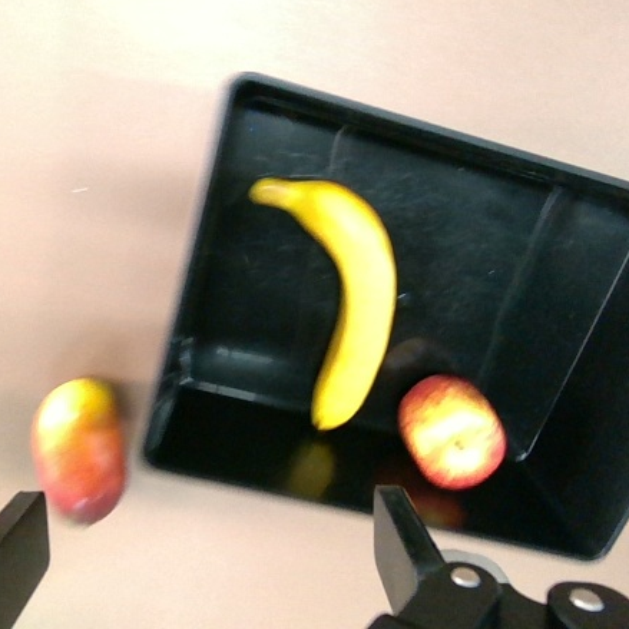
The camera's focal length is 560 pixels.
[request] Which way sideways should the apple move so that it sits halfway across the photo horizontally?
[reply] Left
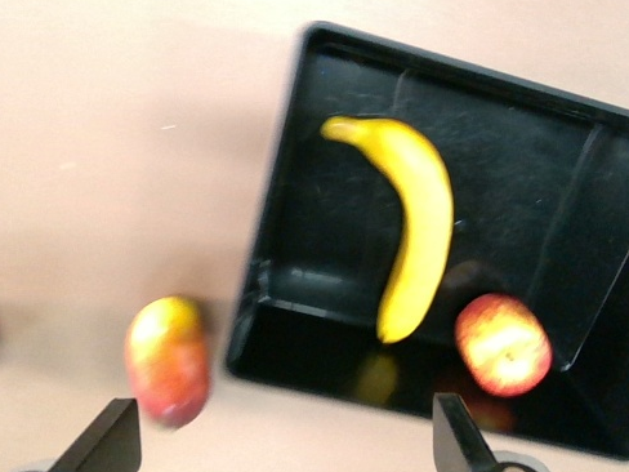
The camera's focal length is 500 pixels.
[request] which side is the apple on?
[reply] Right
